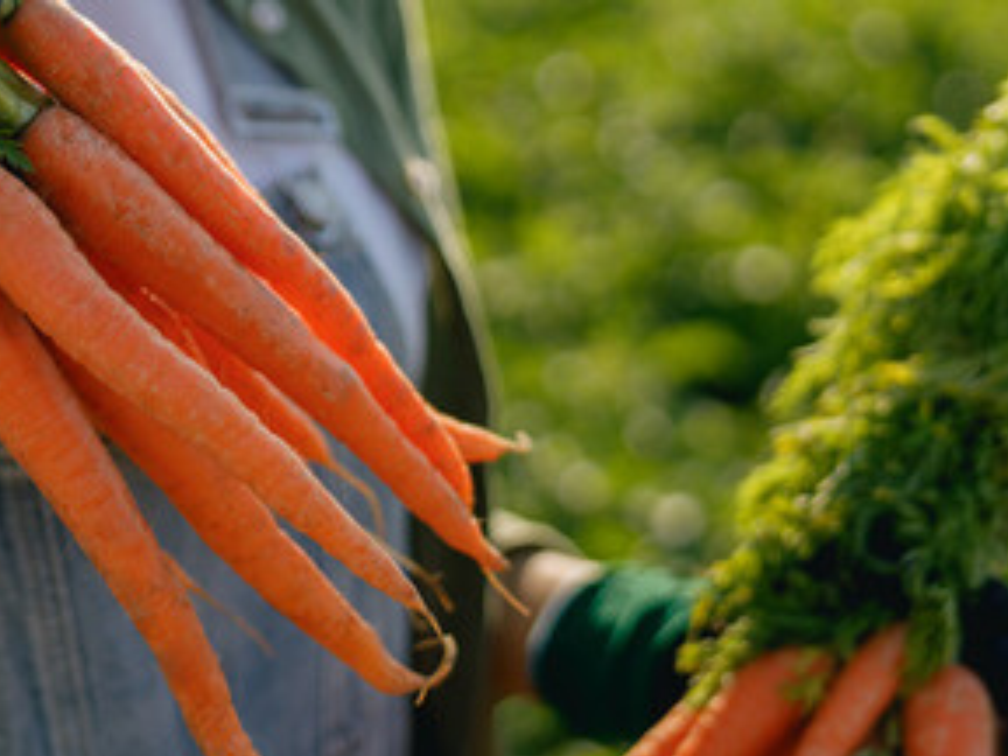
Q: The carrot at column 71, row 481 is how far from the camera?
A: The carrot at column 71, row 481 has a depth from the camera of 35.4 inches.
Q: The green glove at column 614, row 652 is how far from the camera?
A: The green glove at column 614, row 652 has a depth from the camera of 42.9 inches.
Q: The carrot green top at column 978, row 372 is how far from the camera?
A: The carrot green top at column 978, row 372 has a depth from the camera of 39.7 inches.
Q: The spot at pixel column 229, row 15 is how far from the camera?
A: The spot at pixel column 229, row 15 has a depth from the camera of 40.0 inches.
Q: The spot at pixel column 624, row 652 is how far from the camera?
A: The spot at pixel column 624, row 652 has a depth from the camera of 42.9 inches.
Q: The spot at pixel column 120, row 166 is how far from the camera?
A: The spot at pixel column 120, row 166 has a depth from the camera of 34.7 inches.
